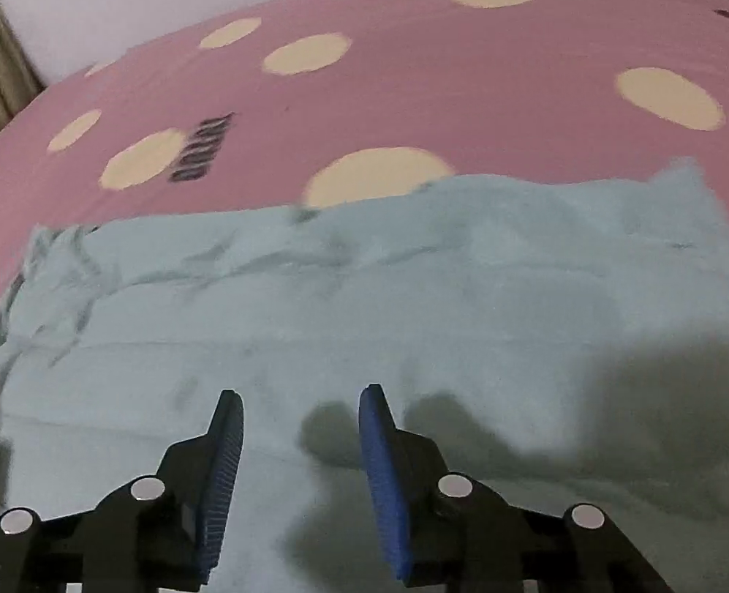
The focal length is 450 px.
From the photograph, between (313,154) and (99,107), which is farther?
(99,107)

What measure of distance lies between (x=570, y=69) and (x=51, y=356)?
1.509ft

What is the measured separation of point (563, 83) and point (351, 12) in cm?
32.1

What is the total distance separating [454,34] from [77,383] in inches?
17.92

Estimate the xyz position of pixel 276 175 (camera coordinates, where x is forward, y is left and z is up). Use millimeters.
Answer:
(324, 65, 91)

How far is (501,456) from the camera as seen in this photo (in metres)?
0.150

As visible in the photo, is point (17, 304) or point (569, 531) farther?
point (17, 304)

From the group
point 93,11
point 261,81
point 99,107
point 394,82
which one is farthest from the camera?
point 93,11

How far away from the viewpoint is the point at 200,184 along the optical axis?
13.47 inches

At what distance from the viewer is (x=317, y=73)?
409mm

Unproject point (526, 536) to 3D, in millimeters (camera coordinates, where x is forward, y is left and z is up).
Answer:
(69, -31, -43)

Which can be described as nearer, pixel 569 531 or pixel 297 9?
pixel 569 531

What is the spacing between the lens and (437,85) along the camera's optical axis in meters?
0.350

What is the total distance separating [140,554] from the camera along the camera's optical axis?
5.7cm

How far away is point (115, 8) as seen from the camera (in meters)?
0.629

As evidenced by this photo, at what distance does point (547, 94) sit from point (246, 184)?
0.826ft

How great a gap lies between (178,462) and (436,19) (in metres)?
0.511

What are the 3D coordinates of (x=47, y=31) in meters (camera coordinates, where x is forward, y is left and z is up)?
(0.685, 0.678, 0.601)

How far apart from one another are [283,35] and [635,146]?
0.441 meters

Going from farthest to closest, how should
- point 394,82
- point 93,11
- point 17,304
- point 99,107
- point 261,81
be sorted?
point 93,11 → point 99,107 → point 261,81 → point 394,82 → point 17,304

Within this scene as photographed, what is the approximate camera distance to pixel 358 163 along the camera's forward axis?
0.307m

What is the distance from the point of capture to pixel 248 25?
564mm
